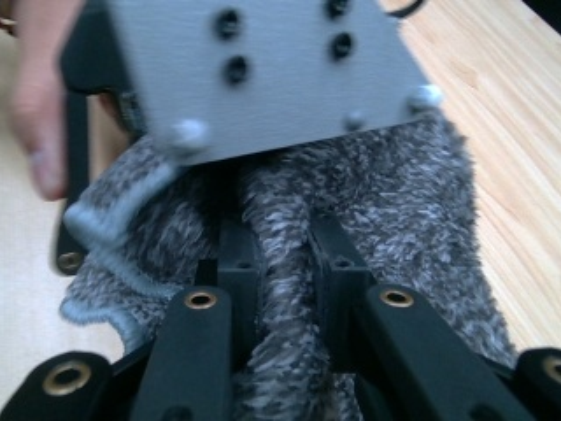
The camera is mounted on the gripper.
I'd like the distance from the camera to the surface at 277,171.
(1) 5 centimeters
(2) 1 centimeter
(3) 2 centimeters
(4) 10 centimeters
(4) 10 centimeters
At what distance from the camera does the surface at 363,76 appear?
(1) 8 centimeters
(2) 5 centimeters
(1) 8 centimeters
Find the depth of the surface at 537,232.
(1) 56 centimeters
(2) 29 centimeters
(2) 29 centimeters
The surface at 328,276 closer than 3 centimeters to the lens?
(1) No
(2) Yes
(1) No
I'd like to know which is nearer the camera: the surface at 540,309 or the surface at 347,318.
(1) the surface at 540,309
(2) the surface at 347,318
(2) the surface at 347,318
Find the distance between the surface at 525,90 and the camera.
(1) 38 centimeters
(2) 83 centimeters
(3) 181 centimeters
(1) 38 centimeters
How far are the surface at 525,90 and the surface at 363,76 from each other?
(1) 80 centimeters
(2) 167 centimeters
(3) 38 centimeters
(3) 38 centimeters
